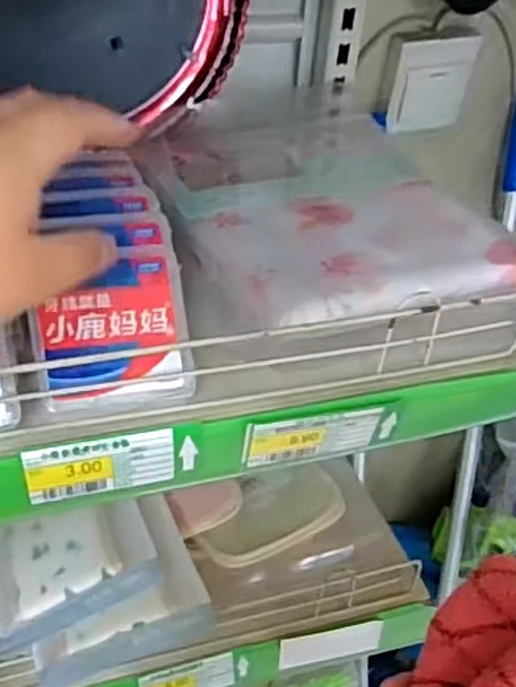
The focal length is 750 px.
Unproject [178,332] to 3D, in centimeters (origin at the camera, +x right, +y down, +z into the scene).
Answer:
(-4.4, -0.4, 42.0)

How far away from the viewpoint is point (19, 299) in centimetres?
30.9

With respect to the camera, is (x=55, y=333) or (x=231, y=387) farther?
(x=231, y=387)

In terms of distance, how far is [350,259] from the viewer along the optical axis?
48.5 cm

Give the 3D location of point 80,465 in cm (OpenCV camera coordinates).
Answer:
(-9.3, 6.4, 38.6)

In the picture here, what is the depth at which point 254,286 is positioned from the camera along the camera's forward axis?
0.471m

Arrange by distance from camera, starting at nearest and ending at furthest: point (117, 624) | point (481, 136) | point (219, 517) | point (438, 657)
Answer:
1. point (438, 657)
2. point (117, 624)
3. point (219, 517)
4. point (481, 136)

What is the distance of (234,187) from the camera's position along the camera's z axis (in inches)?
22.41

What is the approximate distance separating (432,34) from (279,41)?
0.182 m

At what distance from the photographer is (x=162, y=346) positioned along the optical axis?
41.3 cm

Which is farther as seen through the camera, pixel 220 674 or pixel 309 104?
pixel 309 104

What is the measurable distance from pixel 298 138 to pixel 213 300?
12.19 inches

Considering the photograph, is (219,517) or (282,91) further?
(282,91)

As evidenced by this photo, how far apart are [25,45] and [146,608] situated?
0.411 metres

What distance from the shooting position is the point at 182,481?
1.361 ft

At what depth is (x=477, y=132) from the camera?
3.005ft

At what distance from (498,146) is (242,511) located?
526mm

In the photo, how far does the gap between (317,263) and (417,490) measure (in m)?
0.793

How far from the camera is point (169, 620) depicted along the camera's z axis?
0.507 meters

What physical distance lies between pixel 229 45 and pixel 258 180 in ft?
0.457

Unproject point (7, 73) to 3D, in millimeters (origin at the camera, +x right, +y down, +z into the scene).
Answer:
(-181, -186, 590)

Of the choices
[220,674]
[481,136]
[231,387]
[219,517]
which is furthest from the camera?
[481,136]

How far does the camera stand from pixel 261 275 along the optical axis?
46.6 centimetres
